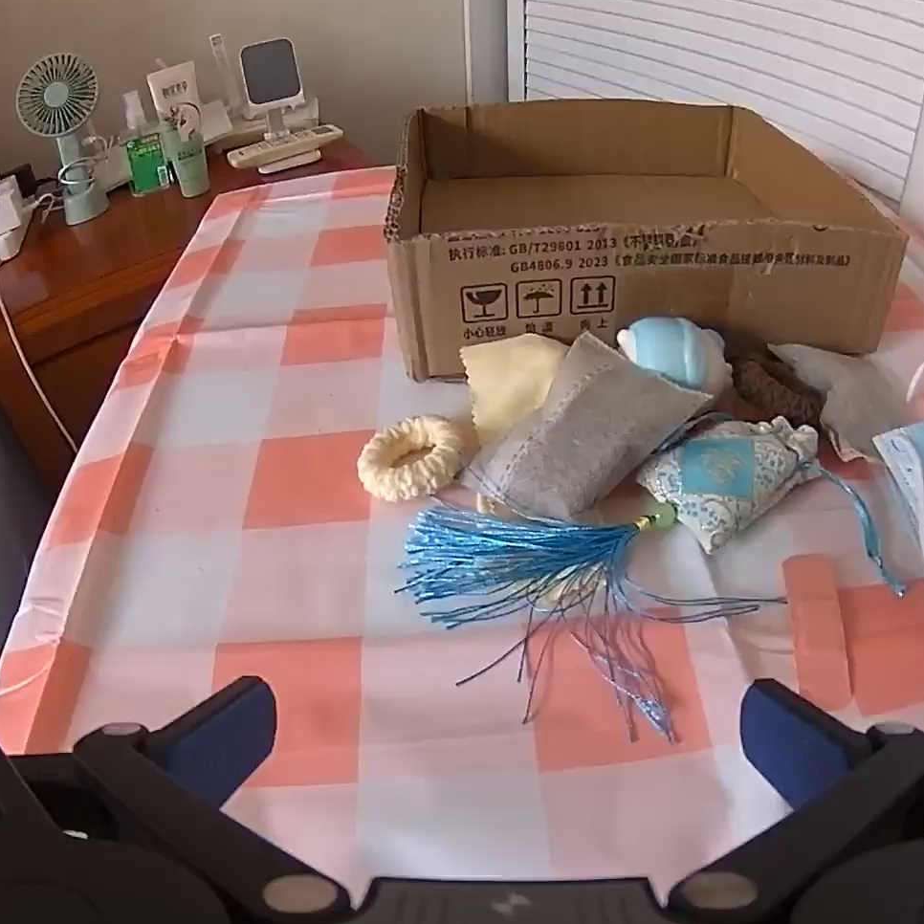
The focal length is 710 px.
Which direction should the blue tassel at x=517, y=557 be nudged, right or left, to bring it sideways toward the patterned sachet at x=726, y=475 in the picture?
right
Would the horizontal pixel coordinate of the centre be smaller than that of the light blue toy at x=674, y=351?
yes
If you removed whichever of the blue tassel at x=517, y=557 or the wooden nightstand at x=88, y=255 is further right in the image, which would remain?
the wooden nightstand
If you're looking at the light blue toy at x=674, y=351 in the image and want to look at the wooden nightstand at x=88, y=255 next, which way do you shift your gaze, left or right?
left
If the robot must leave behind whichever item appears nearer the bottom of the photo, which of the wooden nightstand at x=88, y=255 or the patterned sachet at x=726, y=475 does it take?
the wooden nightstand
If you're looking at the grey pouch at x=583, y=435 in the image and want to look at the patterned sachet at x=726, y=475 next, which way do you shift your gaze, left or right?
right
